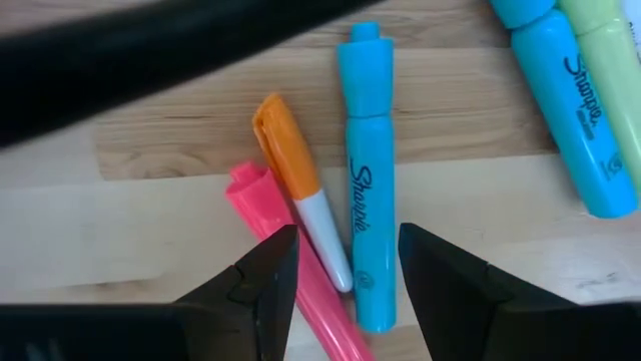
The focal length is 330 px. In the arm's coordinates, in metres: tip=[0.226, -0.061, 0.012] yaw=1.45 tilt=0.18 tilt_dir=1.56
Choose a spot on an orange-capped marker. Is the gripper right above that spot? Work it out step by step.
Orange-capped marker: at (276, 130)
Where the gripper would land: (339, 215)
Error right in the picture ≈ -0.022 m
Error up in the picture ≈ 0.035 m
Picture right, in the arm's axes = (cos(yaw), sin(yaw)) = (cos(1.45), sin(1.45)) = (0.121, 0.993)
Picture up, in the arm's axes = (-sin(yaw), cos(yaw)) = (-0.993, 0.121)
Move = error right * picture right + error up * picture up = -0.022 * (0.121, 0.993) + 0.035 * (-0.993, 0.121) = (-0.037, -0.018) m
Goal = tip + move = (0.226, -0.061) + (-0.037, -0.018) = (0.189, -0.079) m
Length of the move = sqrt((-0.037)^2 + (-0.018)^2) = 0.041 m
Lined up (within 0.02 m)? 0.041 >= 0.02, so no
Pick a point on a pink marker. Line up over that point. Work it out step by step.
Pink marker: at (254, 196)
Where the gripper would land: (339, 215)
Error right in the picture ≈ -0.032 m
Error up in the picture ≈ 0.012 m
Picture right, in the arm's axes = (cos(yaw), sin(yaw)) = (cos(1.45), sin(1.45)) = (0.121, 0.993)
Picture up, in the arm's axes = (-sin(yaw), cos(yaw)) = (-0.993, 0.121)
Move = error right * picture right + error up * picture up = -0.032 * (0.121, 0.993) + 0.012 * (-0.993, 0.121) = (-0.016, -0.030) m
Goal = tip + move = (0.226, -0.061) + (-0.016, -0.030) = (0.210, -0.091) m
Length of the move = sqrt((-0.016)^2 + (-0.030)^2) = 0.034 m
Lined up to begin with (within 0.02 m)? 0.034 >= 0.02, so no
